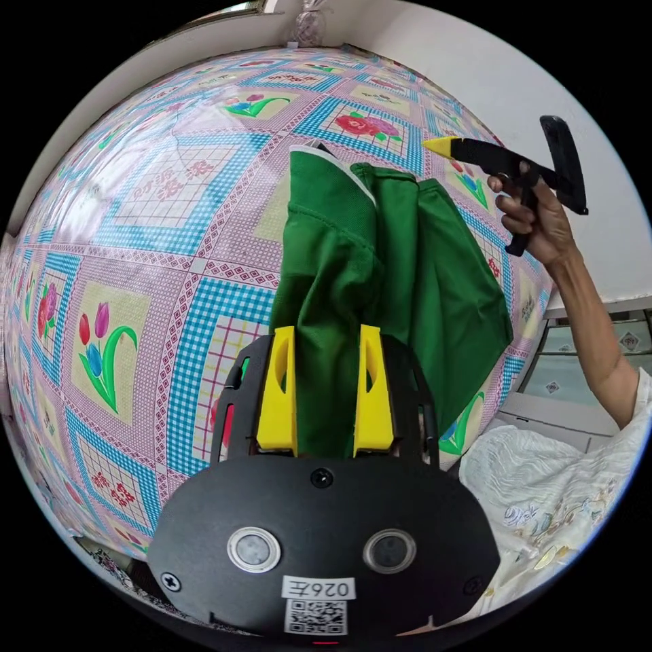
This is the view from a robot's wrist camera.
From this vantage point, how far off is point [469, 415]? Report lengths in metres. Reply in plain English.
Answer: From the lens, point [469, 415] is about 0.270 m away.
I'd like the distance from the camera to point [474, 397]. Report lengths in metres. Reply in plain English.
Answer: From the viewpoint of this photo, point [474, 397] is 0.273 m away.
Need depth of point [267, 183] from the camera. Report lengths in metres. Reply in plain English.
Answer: The range from the camera to point [267, 183] is 0.201 m.
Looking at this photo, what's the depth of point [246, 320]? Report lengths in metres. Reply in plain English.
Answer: In camera coordinates, point [246, 320] has a depth of 0.188 m.
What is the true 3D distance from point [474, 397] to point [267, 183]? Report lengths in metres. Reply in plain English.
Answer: A string stretched from point [474, 397] to point [267, 183] would measure 0.474 m.
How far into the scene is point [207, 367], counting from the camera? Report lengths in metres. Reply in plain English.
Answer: Relative to the camera, point [207, 367] sits at a depth of 0.176 m.
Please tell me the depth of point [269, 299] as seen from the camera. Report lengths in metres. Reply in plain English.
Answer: The camera is separated from point [269, 299] by 0.193 m.
